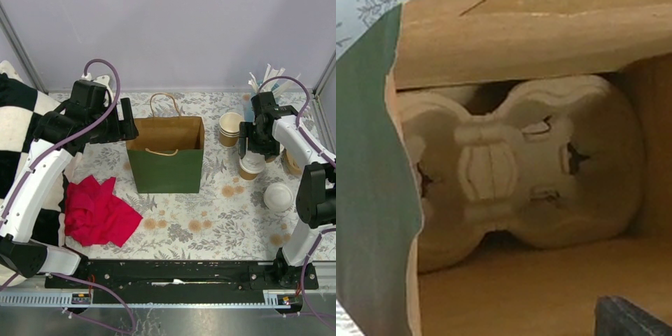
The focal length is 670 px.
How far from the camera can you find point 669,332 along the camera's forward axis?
0.119m

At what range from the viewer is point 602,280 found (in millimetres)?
318

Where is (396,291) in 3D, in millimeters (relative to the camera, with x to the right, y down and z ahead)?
(-29, 33, 175)

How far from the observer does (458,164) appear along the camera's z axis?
1.309ft

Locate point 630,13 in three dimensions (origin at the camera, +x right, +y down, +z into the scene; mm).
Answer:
(44, -54, 246)

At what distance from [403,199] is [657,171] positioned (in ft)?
0.973

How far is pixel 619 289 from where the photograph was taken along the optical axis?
0.294m

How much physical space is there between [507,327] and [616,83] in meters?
0.237

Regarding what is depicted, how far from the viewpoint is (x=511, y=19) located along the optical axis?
0.752 ft

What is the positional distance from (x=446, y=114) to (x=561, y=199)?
93mm

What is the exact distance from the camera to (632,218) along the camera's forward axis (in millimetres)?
446

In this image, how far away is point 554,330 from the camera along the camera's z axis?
0.243 m

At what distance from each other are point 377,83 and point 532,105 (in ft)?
0.808

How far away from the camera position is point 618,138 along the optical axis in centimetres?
44.5

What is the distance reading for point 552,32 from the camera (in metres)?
0.264

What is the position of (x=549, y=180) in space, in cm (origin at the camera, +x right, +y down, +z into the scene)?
(2.7, 0.8, 42.7)

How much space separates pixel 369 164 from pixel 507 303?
0.394ft
